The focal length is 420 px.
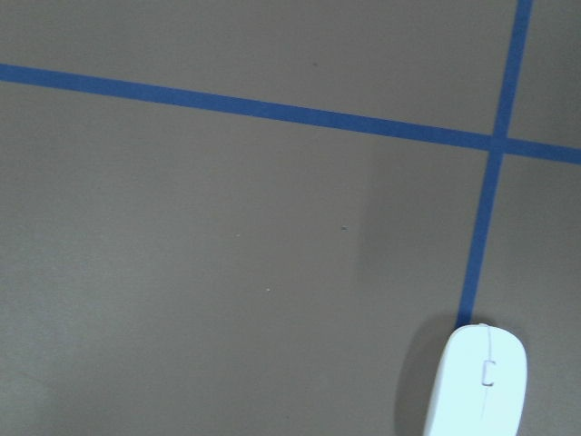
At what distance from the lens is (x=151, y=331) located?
275 mm

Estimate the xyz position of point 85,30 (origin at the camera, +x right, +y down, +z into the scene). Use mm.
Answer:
(-124, -115, 254)

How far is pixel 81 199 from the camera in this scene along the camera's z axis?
0.863 feet

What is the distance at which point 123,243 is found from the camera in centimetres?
26.7

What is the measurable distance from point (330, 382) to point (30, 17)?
0.298 m

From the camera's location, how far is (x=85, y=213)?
0.264m

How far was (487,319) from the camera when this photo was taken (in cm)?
28.7

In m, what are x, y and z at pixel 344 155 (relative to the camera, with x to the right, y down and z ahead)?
(0.035, -0.041, 0.270)

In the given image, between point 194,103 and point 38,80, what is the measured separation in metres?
0.095

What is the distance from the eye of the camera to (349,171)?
271 millimetres

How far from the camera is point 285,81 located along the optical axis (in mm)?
263

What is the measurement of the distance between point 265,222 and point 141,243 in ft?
0.263

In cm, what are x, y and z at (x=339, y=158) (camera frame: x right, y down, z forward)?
(3.1, -3.9, 27.0)

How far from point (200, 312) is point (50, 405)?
117mm

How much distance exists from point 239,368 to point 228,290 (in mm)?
54

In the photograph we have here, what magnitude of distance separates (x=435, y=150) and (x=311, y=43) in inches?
4.09

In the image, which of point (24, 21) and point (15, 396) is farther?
point (15, 396)

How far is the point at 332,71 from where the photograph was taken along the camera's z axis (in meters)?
0.264

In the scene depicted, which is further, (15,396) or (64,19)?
(15,396)

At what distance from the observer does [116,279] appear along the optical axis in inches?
10.62
